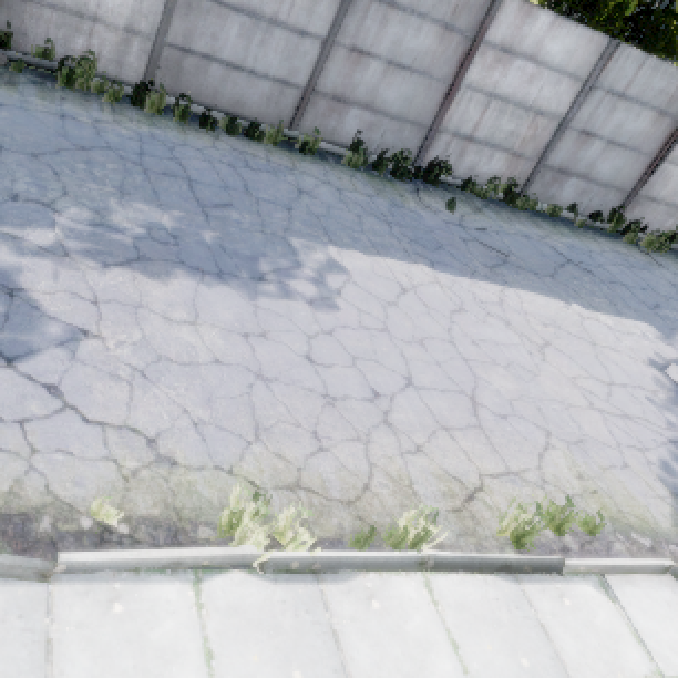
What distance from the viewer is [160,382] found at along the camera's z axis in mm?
6515

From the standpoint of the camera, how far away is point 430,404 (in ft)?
26.9

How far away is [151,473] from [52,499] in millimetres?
828

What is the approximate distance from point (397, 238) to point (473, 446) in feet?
15.2

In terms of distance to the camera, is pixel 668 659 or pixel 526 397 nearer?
pixel 668 659

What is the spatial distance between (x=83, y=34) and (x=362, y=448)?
8.54 m

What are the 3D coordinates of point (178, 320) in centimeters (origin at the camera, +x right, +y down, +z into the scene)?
(-171, -22, 735)

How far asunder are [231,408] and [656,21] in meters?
17.9

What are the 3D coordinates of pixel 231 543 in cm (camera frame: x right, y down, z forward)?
(-81, 148, 528)

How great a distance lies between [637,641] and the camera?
6.69 metres

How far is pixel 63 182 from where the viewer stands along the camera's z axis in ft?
27.8

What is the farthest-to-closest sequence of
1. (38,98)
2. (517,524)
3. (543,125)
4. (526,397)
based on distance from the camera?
1. (543,125)
2. (38,98)
3. (526,397)
4. (517,524)

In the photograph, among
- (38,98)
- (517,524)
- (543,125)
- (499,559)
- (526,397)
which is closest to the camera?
(499,559)

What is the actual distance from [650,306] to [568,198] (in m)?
3.82

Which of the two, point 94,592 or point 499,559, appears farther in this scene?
point 499,559

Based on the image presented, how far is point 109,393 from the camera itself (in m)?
6.12

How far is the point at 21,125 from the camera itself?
30.0 ft

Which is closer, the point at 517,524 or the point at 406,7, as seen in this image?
the point at 517,524

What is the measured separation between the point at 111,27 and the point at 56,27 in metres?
0.89

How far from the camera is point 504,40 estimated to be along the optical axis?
1366 centimetres

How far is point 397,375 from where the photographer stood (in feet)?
27.4

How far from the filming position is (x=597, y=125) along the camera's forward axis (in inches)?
614

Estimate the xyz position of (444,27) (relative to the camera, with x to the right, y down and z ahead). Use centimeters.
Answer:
(195, -591, 1313)
